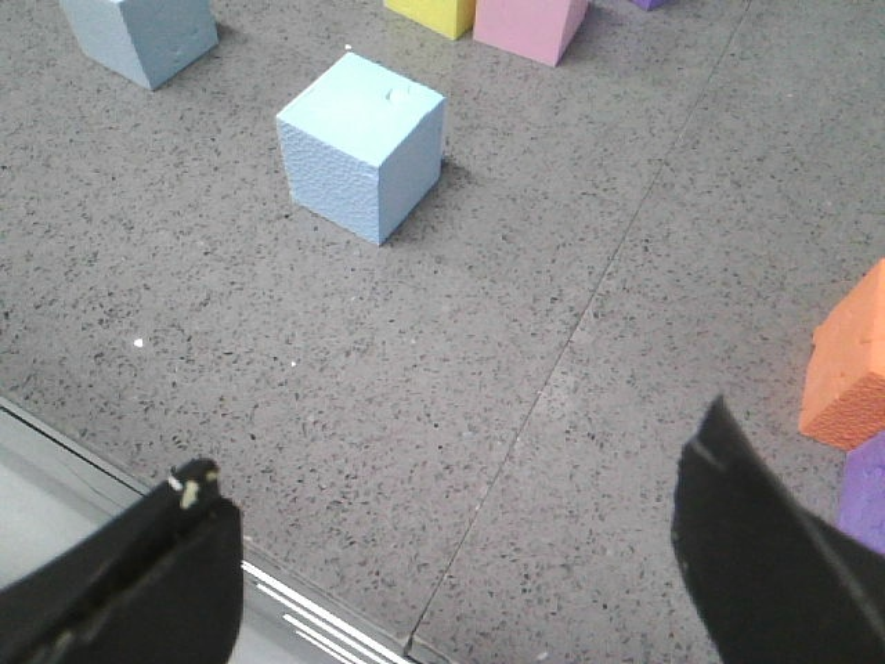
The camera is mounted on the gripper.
In gripper coordinates, how is the purple cube at [862, 505] offset from the fingertips, in millimeters? Roughly is fine. Answer: right 168, then down 98, then forward 137
